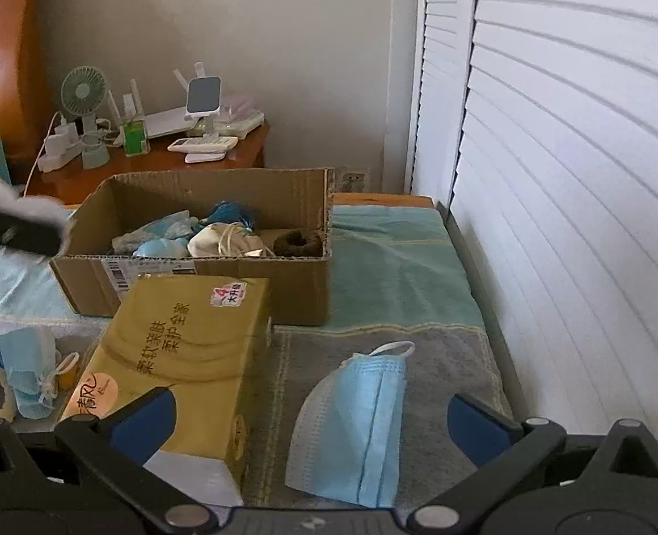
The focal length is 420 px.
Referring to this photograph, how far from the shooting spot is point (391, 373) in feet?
0.72

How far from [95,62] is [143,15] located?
0.561 feet

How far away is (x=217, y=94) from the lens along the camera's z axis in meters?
0.72

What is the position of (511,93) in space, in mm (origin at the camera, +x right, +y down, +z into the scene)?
(145, -140, 294)

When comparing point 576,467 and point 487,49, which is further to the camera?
point 487,49

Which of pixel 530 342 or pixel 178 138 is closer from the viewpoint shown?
pixel 530 342

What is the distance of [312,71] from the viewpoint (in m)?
0.89

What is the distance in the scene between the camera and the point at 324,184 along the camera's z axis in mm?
379

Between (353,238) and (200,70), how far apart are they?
2.025 feet

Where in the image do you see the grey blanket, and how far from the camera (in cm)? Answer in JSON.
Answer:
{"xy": [447, 361], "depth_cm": 27.3}

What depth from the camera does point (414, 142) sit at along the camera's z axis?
2.949 feet

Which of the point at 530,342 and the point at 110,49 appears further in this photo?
the point at 110,49

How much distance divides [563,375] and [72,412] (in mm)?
273

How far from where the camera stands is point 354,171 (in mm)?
1035

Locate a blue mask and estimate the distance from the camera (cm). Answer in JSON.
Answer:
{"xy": [357, 418], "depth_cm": 20.8}

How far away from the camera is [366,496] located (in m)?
0.18

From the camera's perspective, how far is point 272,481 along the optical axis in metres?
0.21

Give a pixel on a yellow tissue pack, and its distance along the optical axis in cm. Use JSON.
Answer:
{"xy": [192, 350], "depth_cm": 21.3}

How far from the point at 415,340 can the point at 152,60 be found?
90.9 centimetres

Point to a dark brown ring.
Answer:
(297, 243)

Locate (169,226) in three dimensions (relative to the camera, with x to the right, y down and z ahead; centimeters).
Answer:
(-14.1, -3.8, 35.5)
